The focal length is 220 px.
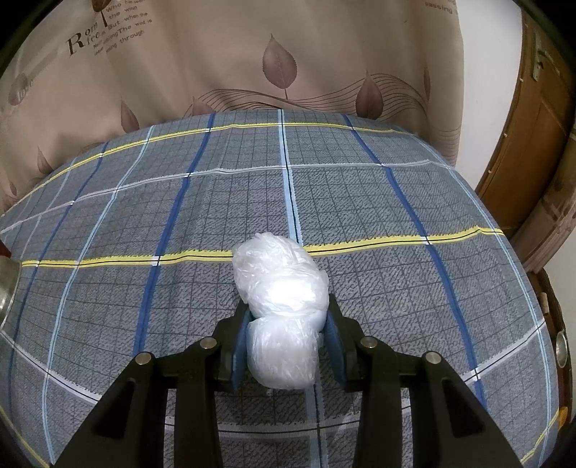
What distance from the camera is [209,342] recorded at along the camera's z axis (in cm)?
7.5

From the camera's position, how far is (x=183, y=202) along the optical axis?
0.186 metres

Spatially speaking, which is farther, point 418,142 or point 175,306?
point 418,142

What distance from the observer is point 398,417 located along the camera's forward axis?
0.040 metres

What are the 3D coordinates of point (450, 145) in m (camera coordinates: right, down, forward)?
(0.262, -0.158, 0.258)

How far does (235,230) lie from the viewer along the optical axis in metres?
0.164

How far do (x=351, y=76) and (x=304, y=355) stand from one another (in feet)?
1.256

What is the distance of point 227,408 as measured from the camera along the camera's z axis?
0.287 feet

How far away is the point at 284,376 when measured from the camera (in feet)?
0.246

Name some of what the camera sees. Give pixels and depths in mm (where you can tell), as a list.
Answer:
- crumpled clear plastic bag (281, 288)
- wooden door (532, 126)
- bedspread (179, 215): 175 mm
- beige leaf-print curtain (251, 54)

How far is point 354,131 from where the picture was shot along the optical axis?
28.2 centimetres

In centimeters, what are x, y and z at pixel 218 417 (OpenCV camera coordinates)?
(-3.5, 8.8, 8.4)

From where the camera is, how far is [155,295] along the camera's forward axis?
128mm

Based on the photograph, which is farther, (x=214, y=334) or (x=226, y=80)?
(x=226, y=80)

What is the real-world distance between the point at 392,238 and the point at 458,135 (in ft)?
0.871

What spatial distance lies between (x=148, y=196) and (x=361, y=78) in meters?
0.357

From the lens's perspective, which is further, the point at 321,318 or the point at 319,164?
the point at 319,164

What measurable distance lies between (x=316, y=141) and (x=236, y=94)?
16.4 cm
